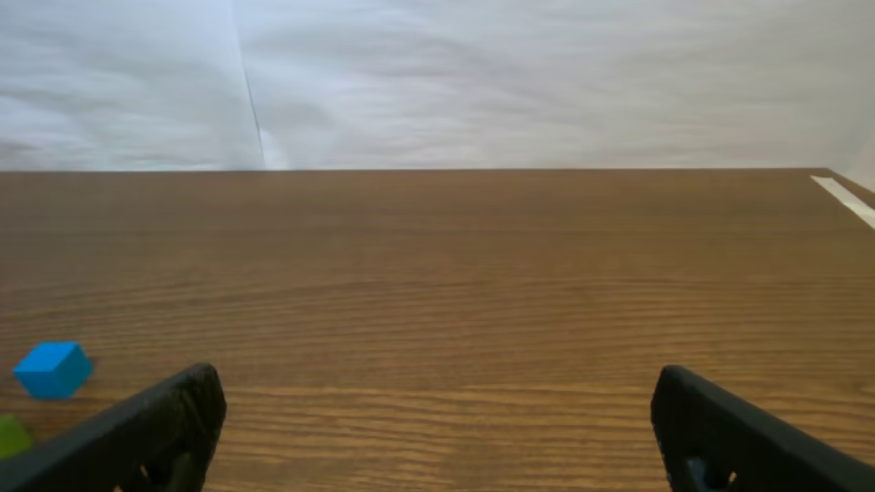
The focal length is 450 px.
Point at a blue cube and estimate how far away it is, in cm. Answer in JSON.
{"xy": [52, 371], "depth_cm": 29.4}
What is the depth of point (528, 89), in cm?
57.3
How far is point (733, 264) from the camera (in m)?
0.438
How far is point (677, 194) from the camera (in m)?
0.567
